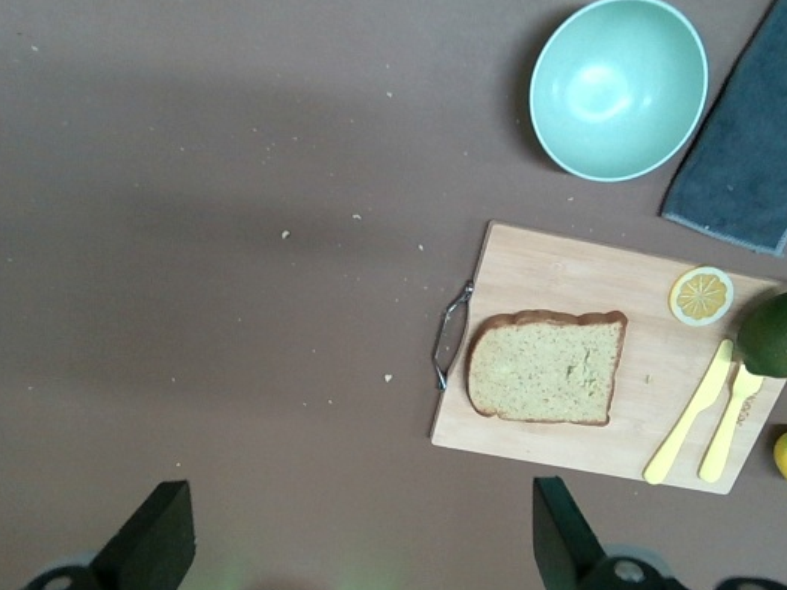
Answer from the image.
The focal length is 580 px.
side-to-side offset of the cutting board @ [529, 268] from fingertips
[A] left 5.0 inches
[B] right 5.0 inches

[B]

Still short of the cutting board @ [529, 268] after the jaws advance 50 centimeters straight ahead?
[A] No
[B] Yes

[A]

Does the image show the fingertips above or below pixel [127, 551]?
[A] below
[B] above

[B]

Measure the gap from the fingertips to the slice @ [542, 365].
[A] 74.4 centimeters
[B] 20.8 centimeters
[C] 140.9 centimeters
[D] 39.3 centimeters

[D]

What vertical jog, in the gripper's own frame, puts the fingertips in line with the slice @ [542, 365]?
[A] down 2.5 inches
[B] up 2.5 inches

[A]

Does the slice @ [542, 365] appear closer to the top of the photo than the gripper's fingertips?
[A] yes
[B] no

[A]

